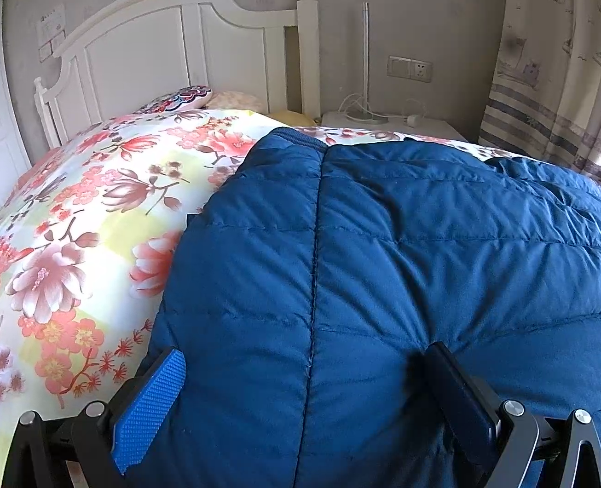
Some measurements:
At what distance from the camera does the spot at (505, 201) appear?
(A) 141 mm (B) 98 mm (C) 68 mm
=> (A)
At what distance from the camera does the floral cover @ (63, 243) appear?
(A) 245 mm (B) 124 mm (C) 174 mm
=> (C)
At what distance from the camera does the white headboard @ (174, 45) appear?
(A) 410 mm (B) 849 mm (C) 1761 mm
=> (B)
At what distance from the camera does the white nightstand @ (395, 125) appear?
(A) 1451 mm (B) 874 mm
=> (B)
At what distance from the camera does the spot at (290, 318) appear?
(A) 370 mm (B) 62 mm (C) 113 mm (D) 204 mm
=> (C)
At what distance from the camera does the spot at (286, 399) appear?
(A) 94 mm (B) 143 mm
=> (A)
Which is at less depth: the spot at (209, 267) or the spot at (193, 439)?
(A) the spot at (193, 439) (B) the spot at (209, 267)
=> (A)
